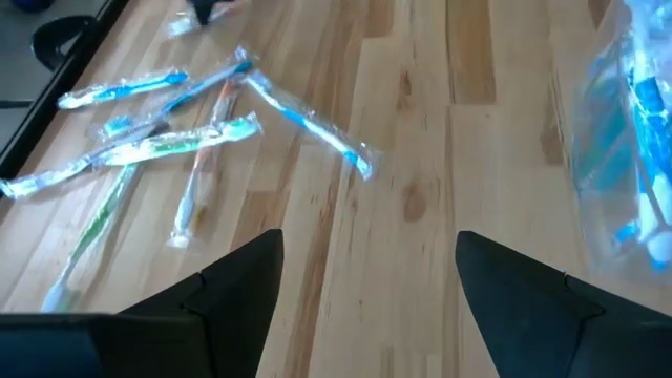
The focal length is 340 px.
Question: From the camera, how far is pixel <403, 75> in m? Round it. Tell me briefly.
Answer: Maybe 0.34 m.

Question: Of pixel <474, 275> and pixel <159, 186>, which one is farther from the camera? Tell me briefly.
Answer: Pixel <159, 186>, I'd say.

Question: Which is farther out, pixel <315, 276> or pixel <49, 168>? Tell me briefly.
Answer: The more distant is pixel <49, 168>.

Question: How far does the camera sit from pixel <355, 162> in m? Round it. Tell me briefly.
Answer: Pixel <355, 162> sits about 0.30 m away.

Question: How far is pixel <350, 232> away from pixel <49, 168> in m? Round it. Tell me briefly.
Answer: Around 0.37 m.

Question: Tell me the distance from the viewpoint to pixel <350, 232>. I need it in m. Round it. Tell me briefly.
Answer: Around 0.28 m.

